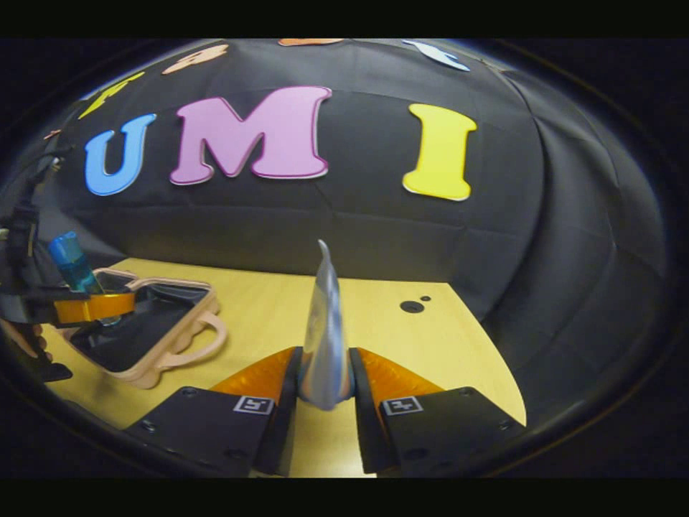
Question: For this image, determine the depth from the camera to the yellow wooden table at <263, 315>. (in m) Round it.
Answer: 0.38 meters

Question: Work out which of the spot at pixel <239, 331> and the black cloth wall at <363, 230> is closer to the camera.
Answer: the spot at pixel <239, 331>

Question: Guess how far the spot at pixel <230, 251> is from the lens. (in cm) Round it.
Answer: 52 centimeters

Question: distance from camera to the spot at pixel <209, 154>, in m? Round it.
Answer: 0.36 meters

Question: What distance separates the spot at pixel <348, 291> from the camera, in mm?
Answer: 492 millimeters

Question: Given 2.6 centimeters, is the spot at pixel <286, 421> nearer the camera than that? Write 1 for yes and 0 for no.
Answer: 0

